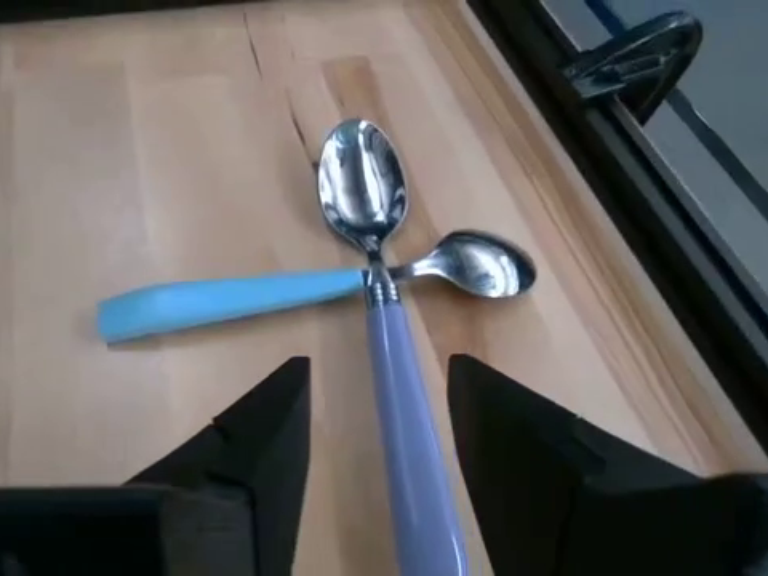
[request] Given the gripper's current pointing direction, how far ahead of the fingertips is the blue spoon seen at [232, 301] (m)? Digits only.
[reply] 0.060
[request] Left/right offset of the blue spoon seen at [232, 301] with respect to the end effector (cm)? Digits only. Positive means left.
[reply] 4.3
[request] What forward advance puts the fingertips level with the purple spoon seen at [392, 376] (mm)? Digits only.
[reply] 45
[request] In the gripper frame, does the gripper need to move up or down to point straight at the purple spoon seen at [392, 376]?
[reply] down
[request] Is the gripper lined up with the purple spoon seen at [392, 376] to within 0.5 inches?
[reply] No
